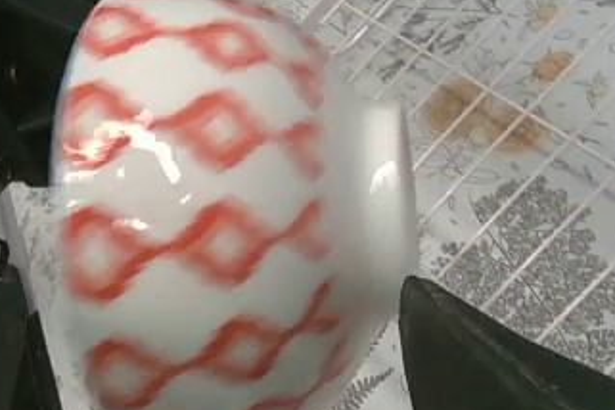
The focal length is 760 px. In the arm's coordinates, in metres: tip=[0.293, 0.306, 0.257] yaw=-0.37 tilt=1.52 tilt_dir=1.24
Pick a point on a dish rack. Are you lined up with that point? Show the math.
Dish rack: pixel (589, 8)
Where the gripper would land if lowered straight down: (210, 296)
Gap right in the picture ≈ 0.073 m
Gap up in the picture ≈ 0.245 m
Picture right, in the arm's axes = (cos(yaw), sin(yaw)) = (cos(-0.37), sin(-0.37)) = (0.932, -0.362)
Picture up, in the arm's axes = (-sin(yaw), cos(yaw)) = (0.362, 0.932)
Move = gap right × picture right + gap up × picture up = 0.073 × (0.932, -0.362) + 0.245 × (0.362, 0.932) = (0.157, 0.202) m
New position = tip + move = (0.293, 0.306) + (0.157, 0.202) = (0.450, 0.508) m
Distance to move = √(0.157² + 0.202²) = 0.256 m
Lined up (within 0.02 m)? 0.256 ≥ 0.02, so no
